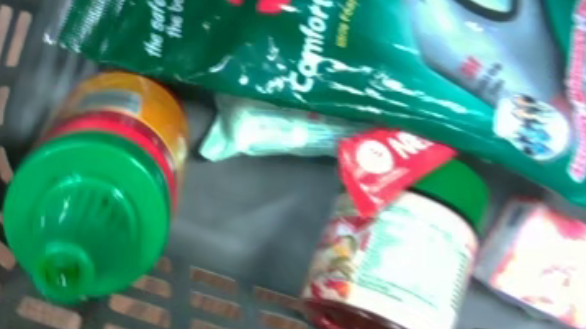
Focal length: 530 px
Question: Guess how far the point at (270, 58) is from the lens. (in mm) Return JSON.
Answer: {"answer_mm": 228}

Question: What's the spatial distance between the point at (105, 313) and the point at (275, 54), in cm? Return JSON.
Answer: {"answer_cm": 12.7}

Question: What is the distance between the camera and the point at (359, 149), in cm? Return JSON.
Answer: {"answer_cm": 22.4}

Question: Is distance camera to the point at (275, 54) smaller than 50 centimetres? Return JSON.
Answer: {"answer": true}

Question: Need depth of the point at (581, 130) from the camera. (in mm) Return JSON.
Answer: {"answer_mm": 256}

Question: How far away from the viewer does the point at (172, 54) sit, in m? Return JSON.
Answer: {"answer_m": 0.225}

